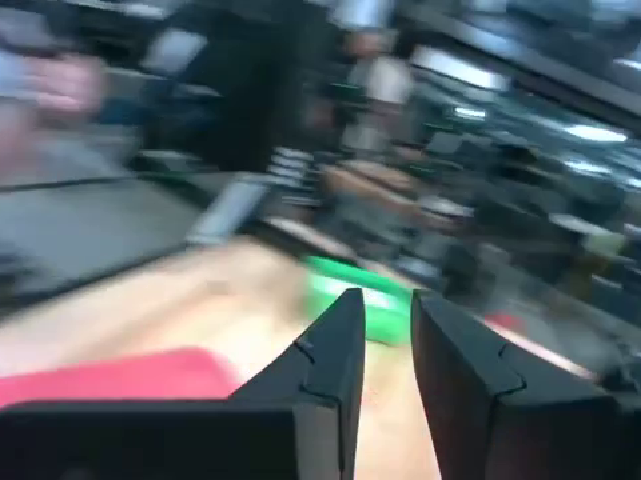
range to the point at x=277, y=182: 75.0 cm
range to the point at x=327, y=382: 6.3 cm
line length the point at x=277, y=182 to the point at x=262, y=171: 3.2 cm
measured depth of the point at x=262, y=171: 73.4 cm
